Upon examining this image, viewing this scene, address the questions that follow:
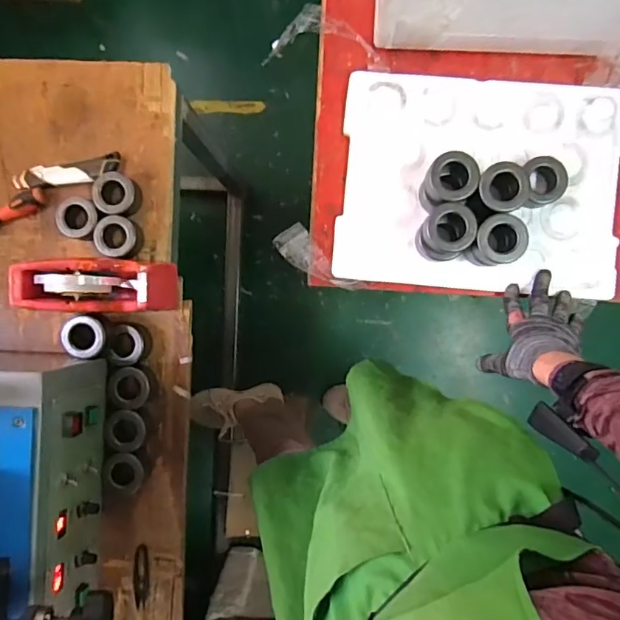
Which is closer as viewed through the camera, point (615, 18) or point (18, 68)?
point (615, 18)

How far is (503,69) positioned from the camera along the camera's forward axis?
26.18 inches

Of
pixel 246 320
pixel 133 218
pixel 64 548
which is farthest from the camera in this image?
pixel 246 320

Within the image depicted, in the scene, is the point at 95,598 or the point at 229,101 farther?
the point at 229,101

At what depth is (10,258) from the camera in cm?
76.1

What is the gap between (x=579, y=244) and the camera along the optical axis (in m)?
0.653

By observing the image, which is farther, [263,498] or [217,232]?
[217,232]

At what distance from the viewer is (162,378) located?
0.740 meters

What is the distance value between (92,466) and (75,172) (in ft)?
1.386

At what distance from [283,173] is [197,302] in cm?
43.1

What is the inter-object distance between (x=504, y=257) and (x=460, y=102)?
0.221 meters

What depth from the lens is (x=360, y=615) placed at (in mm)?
419

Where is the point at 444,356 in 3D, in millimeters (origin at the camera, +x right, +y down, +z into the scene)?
(371, 129, 1340)

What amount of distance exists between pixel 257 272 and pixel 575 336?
2.928 feet

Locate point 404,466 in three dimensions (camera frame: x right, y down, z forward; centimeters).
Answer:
(10.1, 16.8, 52.7)

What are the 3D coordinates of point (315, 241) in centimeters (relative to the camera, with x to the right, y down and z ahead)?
(0.8, -9.8, 69.3)

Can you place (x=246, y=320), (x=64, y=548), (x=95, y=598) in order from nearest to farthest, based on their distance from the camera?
(x=95, y=598) < (x=64, y=548) < (x=246, y=320)

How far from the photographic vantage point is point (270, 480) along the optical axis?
0.806 metres

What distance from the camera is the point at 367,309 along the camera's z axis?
53.16 inches

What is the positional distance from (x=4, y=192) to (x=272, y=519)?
64.2 cm

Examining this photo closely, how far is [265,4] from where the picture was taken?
51.91 inches

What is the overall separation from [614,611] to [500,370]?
375mm

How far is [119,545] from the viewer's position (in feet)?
2.423
